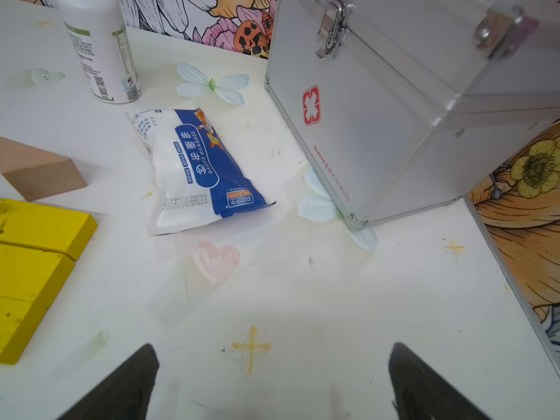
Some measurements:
Give me the range from the camera to the spot at (150, 357).
(1) 8.5 cm
(2) 5.8 cm
(3) 12.6 cm
(4) 18.7 cm
Answer:
(1) 8.5 cm
Tell which is farther away: the spot at (363, 393) or the spot at (520, 18).
(1) the spot at (363, 393)
(2) the spot at (520, 18)
Answer:
(1) the spot at (363, 393)
If I'm looking through this camera, how far away is the spot at (199, 362)?
(1) 14.5 cm
(2) 50.4 cm
(3) 33.2 cm
(4) 21.9 cm
Answer:
(1) 14.5 cm
Range to the spot at (401, 246)?
(1) 45.7 cm
(2) 23.6 cm
Answer:
(2) 23.6 cm
